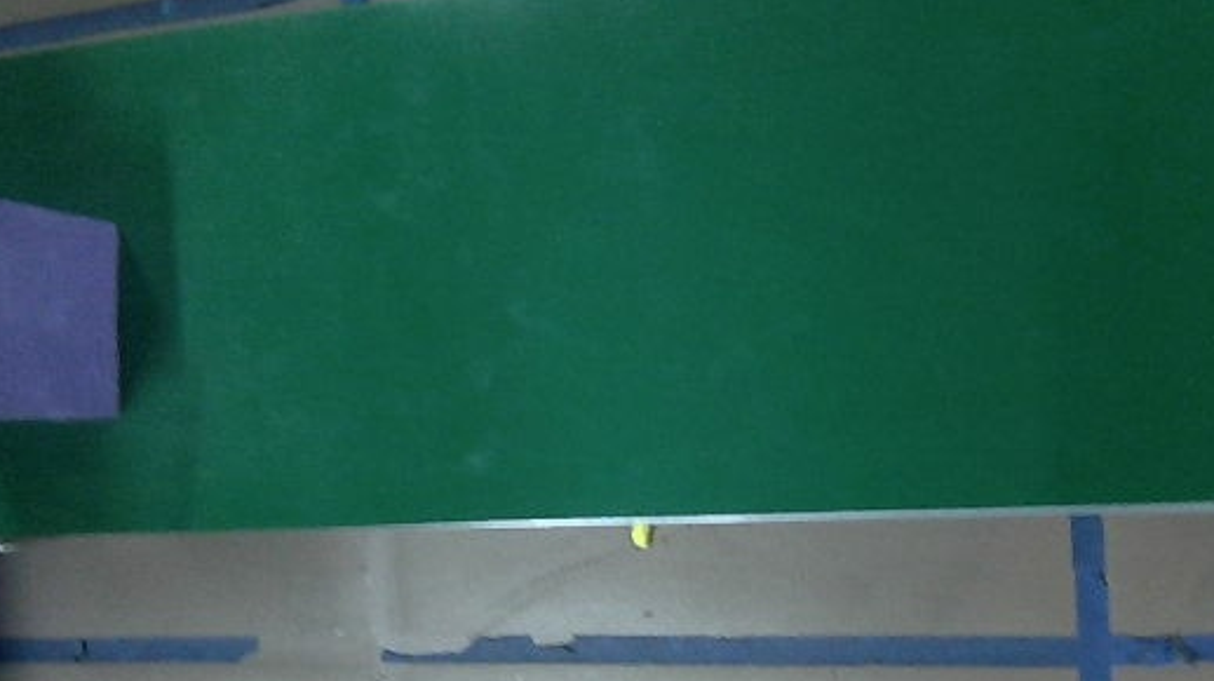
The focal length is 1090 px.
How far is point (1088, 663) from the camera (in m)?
0.35
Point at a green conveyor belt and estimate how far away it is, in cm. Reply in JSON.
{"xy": [966, 214], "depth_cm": 27.8}
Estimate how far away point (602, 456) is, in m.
0.30
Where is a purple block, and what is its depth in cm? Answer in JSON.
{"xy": [38, 264], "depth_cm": 30.8}
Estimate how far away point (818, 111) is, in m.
0.28
